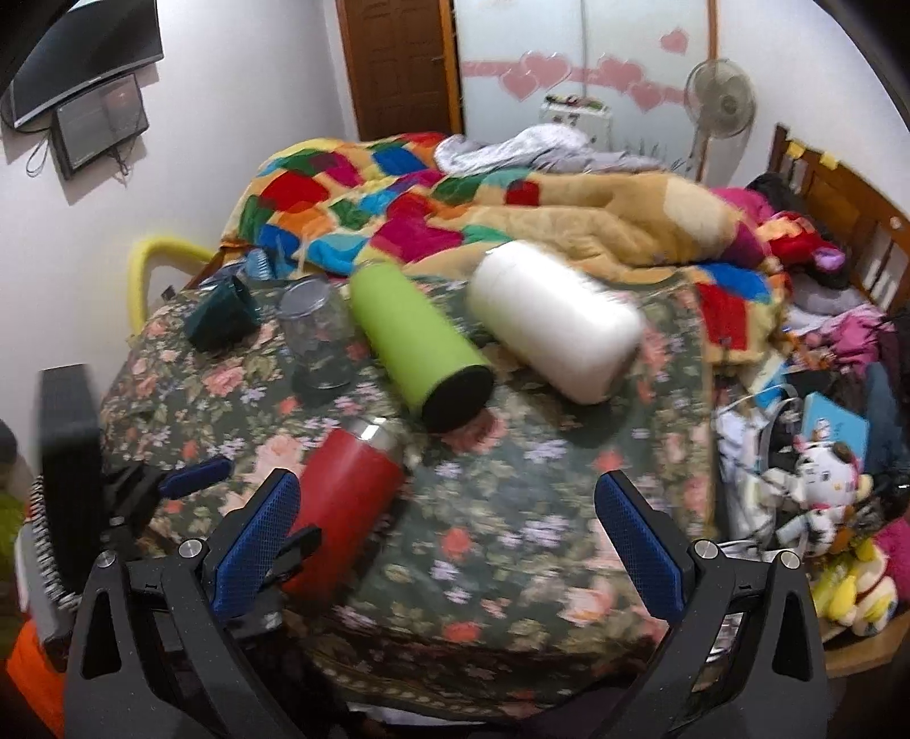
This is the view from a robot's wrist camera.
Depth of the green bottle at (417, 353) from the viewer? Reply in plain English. The distance from the camera to the green bottle at (417, 353) is 24.8 cm.
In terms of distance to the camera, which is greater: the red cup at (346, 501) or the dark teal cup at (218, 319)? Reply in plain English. Comparing the dark teal cup at (218, 319) and the red cup at (346, 501), the more distant object is the dark teal cup.
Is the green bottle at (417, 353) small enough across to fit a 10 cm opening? Yes.
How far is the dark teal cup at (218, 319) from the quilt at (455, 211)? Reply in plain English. A string stretched from the dark teal cup at (218, 319) to the quilt would measure 53.7 cm.
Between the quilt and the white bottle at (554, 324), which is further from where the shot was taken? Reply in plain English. Of the pair the white bottle at (554, 324) and the quilt, the one farther out is the quilt.
